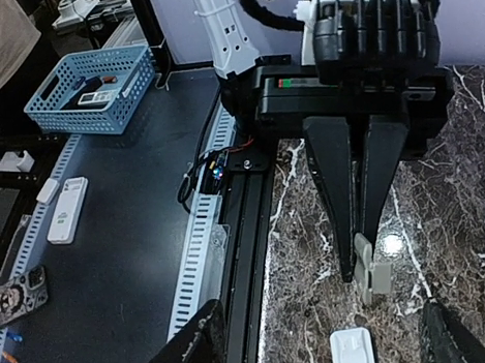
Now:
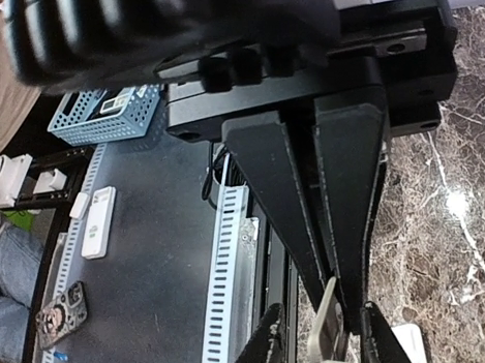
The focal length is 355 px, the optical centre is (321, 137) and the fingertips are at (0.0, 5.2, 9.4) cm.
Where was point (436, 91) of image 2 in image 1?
[430, 130]
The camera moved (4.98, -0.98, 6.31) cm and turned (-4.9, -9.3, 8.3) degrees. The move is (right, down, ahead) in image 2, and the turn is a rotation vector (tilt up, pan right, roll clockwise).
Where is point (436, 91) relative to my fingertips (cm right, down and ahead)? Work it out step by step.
Match in image 1: (430, 130)
Lens distortion: small
Corrected for the turn = (430, 130) rotated by (4.9, 9.3, -8.3) degrees = (493, 77)
Shift in x = 493 - 436 = 57 px
Pixels from centre = 493 - 321 = 172 px
Depth = (focal length · move right - pixels from centre · move ahead) / shift = (355 · 4.98 - 172 · 6.31) / 57 = (1767.9 - 1085.32) / 57 = 682.58 / 57 = 12.0 cm
Right of the camera ≈ 4.0 cm
Down from the camera ≈ -1.6 cm
Offset = (right, down, depth) - fingertips = (4.0, -1.6, 12.0) - (0.0, 5.2, 9.4) = (4.0, -6.8, 2.6) cm
Between the fingers? no
